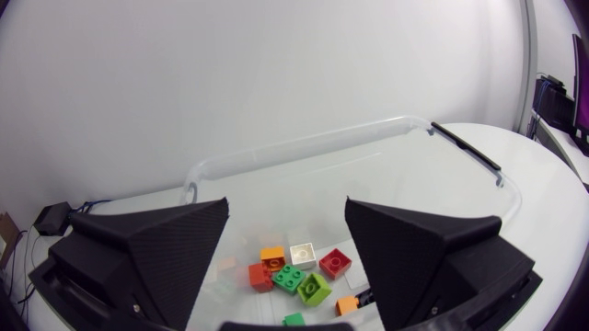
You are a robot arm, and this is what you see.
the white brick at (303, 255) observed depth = 262 mm.
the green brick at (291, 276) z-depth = 235 mm.
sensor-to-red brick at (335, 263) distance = 250 mm.
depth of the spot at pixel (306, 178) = 239 mm.
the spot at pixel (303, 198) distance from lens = 249 mm.
